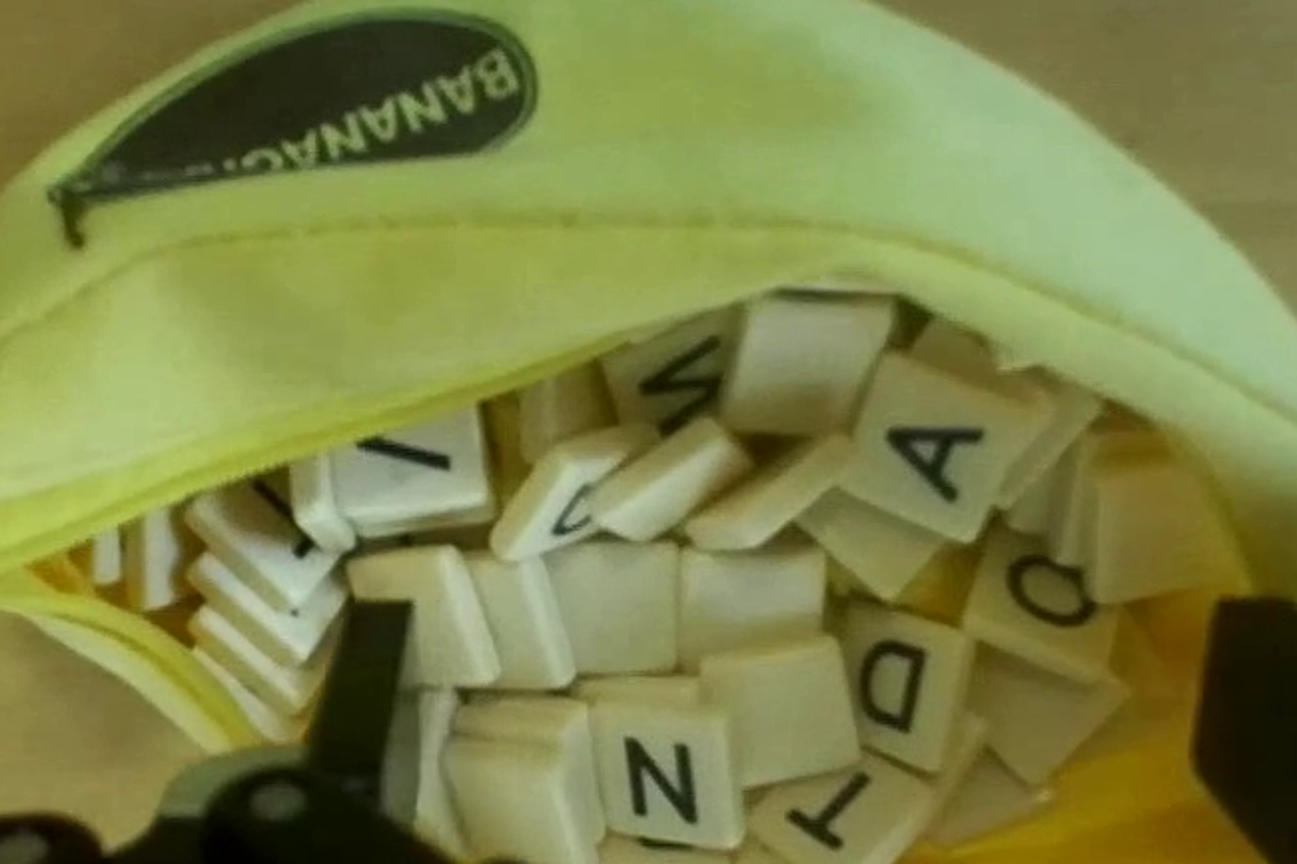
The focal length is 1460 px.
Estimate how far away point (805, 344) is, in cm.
17.7
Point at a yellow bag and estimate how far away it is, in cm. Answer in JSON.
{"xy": [537, 146], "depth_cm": 14.8}
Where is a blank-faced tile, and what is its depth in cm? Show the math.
Location: (607, 575)
Edge pixels: (610, 541), (613, 672)
Size in the image = √((613 − 610)² + (672 − 541)²) = 131 px
Real size ≈ 1.8 cm
Depth = focal length × real size / size in the image = 1460 × 1.8 / 131 = 20.1 cm
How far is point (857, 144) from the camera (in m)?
0.140
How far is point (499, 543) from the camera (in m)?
0.179
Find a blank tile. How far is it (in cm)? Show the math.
Location: (749, 591)
Edge pixels: (680, 609), (824, 602)
Size in the image = √((824 − 680)² + (609 − 602)²) = 144 px
Real size ≈ 1.8 cm
Depth = focal length × real size / size in the image = 1460 × 1.8 / 144 = 18.2 cm
